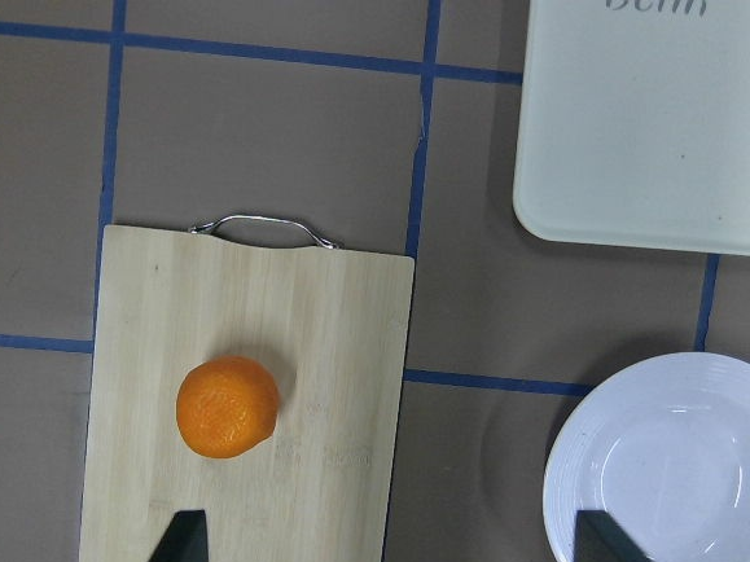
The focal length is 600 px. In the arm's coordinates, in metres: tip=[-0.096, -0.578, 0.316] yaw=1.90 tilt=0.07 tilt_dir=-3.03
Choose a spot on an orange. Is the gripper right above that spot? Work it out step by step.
Orange: pixel (227, 395)
Spot straight below the gripper: (351, 368)
Error right in the picture ≈ -0.086 m
Error up in the picture ≈ -0.008 m
Picture right, in the arm's axes = (cos(yaw), sin(yaw)) = (cos(1.90), sin(1.90)) = (-0.323, 0.946)
Picture up, in the arm's axes = (-sin(yaw), cos(yaw)) = (-0.946, -0.323)
Move = error right × picture right + error up × picture up = -0.086 × (-0.323, 0.946) + (-0.008) × (-0.946, -0.323) = (0.035, -0.079) m
Target = tip + move = (-0.096, -0.578) + (0.035, -0.079) = (-0.061, -0.657) m
Distance to move = √(0.035² + (-0.079)²) = 0.086 m
Lined up (within 0.02 m)? 0.086 ≥ 0.02, so no
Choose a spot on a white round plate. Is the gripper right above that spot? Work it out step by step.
White round plate: pixel (653, 449)
Spot straight below the gripper: (351, 368)
Error right in the picture ≈ 0.241 m
Error up in the picture ≈ -0.071 m
Picture right, in the arm's axes = (cos(yaw), sin(yaw)) = (cos(1.90), sin(1.90)) = (-0.323, 0.946)
Picture up, in the arm's axes = (-sin(yaw), cos(yaw)) = (-0.946, -0.323)
Move = error right × picture right + error up × picture up = 0.241 × (-0.323, 0.946) + (-0.071) × (-0.946, -0.323) = (-0.011, 0.251) m
Target = tip + move = (-0.096, -0.578) + (-0.011, 0.251) = (-0.107, -0.327) m
Distance to move = √((-0.011)² + 0.251²) = 0.251 m
Lined up (within 0.02 m)? 0.251 ≥ 0.02, so no
